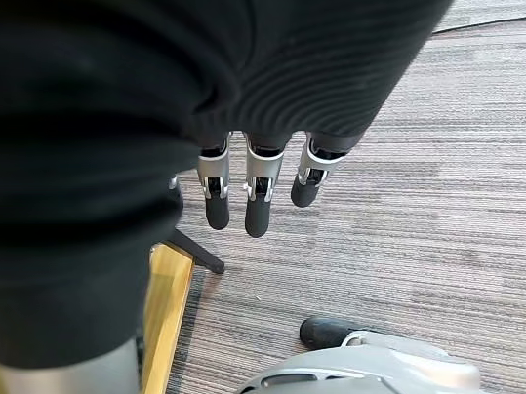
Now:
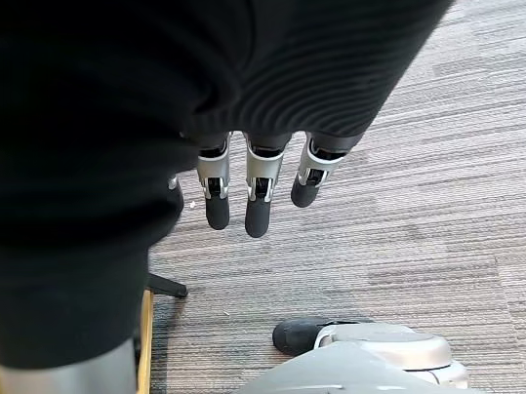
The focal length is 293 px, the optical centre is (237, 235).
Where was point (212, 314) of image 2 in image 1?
[244, 296]
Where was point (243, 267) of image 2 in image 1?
[284, 257]
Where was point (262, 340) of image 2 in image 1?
[287, 331]
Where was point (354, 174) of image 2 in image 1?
[421, 185]
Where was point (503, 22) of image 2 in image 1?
out of view
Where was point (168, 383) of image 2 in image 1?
[190, 350]
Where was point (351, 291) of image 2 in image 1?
[390, 304]
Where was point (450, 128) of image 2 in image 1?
out of view
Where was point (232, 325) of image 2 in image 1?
[262, 310]
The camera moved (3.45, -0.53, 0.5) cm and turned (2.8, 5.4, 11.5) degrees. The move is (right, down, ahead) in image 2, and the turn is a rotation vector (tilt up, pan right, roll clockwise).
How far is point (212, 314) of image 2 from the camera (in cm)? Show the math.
In image 1: (244, 296)
Lens distortion: small
With the camera's turn undone = (244, 296) rotated by (-2.8, -5.4, -11.5) degrees = (230, 311)
Disparity in x = 230 - 212 = 18 px
Pixels from centre = 230 - 237 = -7 px
Depth = (focal length * move right - pixels from centre * move ahead) / disparity = (293 * 3.45 - (-7) * 0.5) / 18 = (1010.85 - (-3.5)) / 18 = 1014.35 / 18 = 56.4 cm
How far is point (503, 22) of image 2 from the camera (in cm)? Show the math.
In image 1: out of view, so can't triangulate
Depth by eye ≈ 56.1 cm
